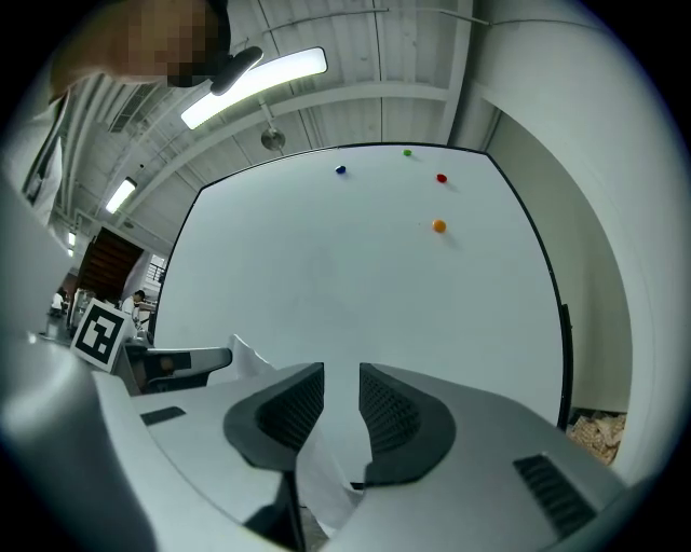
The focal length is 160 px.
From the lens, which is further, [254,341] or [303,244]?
[303,244]

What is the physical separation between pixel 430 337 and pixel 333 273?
0.702 ft

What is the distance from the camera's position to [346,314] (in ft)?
0.940

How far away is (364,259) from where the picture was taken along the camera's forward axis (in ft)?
1.053

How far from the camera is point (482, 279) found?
0.273 meters

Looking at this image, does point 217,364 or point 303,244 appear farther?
point 303,244

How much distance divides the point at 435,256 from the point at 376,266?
0.413 ft

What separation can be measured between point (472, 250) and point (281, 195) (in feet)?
1.670

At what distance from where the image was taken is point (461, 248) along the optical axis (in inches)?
11.88

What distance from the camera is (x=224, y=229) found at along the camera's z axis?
419 millimetres

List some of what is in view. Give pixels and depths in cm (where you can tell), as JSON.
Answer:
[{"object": "orange magnet", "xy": [438, 225], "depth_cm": 31.5}, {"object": "paper", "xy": [325, 473]}, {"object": "whiteboard", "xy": [356, 271], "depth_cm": 31.4}, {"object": "red magnet", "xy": [441, 178], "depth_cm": 37.1}]

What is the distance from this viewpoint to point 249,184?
0.478 metres

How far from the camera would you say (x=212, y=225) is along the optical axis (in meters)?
0.438

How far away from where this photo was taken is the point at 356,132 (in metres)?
1.299

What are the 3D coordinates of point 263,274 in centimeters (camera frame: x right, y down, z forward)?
(-17.4, -1.1, 33.9)

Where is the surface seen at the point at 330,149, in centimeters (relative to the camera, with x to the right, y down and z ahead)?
(-4.3, -45.5, 48.1)

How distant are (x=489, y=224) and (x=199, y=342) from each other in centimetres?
76.6

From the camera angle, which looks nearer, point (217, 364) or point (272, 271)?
point (217, 364)
